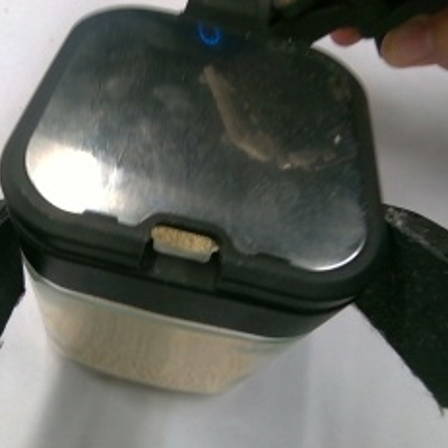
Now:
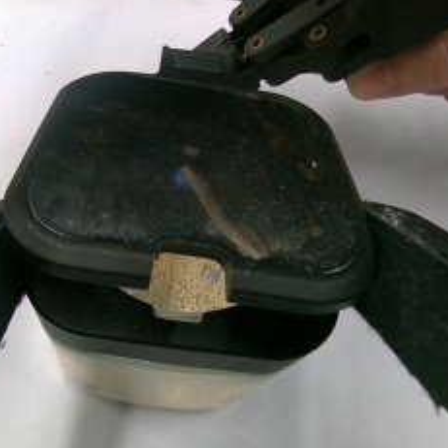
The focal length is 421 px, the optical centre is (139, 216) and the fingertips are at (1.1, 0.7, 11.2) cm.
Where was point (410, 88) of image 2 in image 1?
out of view
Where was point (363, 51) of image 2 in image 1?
[406, 2]
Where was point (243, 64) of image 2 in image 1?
[274, 16]
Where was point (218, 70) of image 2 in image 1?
[251, 12]
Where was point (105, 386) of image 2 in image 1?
[91, 350]
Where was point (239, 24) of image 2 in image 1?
out of view
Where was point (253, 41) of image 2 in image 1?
out of view
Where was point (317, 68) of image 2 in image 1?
[354, 20]
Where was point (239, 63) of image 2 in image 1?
[273, 9]
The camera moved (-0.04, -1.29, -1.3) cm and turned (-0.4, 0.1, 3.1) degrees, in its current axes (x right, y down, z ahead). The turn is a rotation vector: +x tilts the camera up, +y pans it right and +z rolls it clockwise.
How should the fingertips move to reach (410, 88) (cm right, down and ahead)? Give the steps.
Match in image 1: out of view, so can't triangulate
Depth by eye: about 15.1 cm
Right of the camera = (x - centre x) * depth / focal length = (410 - 139) * 15.1 / 421 = 9.7 cm
Down from the camera = (y - centre y) * depth / focal length = (88 - 216) * 15.1 / 421 = -4.6 cm
From the fingertips = (right, down, depth) - fingertips = (9.7, -4.6, 15.1) - (1.1, 0.7, 11.2) = (8.6, -5.3, 3.9) cm
Between the fingers? no
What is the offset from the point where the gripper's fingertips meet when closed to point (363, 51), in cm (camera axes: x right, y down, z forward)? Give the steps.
Match in image 1: (406, 2)
Lens distortion: small
With the camera's turn undone = (406, 2) rotated by (0.4, -0.1, -3.1) degrees = (394, -16)
Shift in y = -16 - 51 = -67 px
Pixels from centre = -16 - 216 = -232 px
Depth = (focal length * move down - pixels from centre * move ahead) / shift = (421 * (-1.29) - (-232) * (-1.3)) / (-67) = (-543.09 - 301.6) / (-67) = -844.69 / (-67) = 12.6 cm
Right of the camera = (x - centre x) * depth / focal length = (363 - 139) * 12.6 / 421 = 6.7 cm
Down from the camera = (y - centre y) * depth / focal length = (51 - 216) * 12.6 / 421 = -4.9 cm
From the fingertips = (right, down, depth) - fingertips = (6.7, -4.9, 12.6) - (1.1, 0.7, 11.2) = (5.6, -5.6, 1.4) cm
Between the fingers? no
